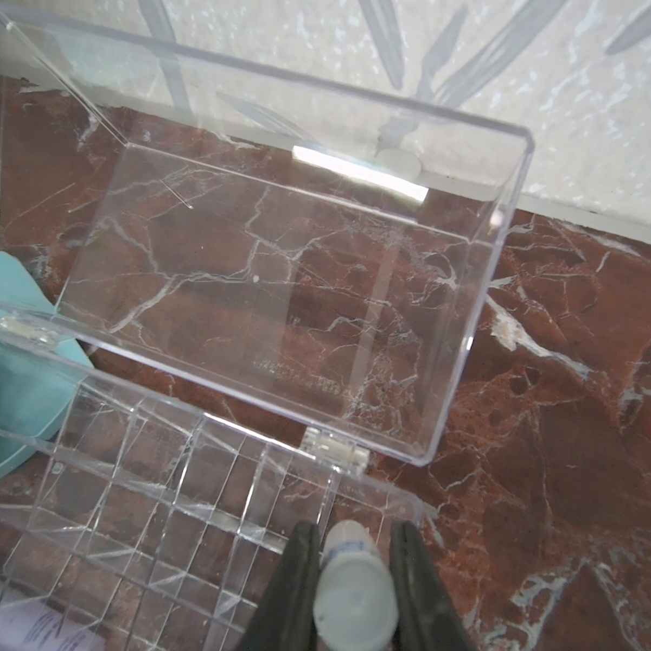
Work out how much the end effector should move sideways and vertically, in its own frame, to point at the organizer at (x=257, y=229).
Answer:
It's 7.3 cm left and 2.7 cm up in the gripper's frame.
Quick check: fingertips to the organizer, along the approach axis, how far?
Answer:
21.3 cm ahead.
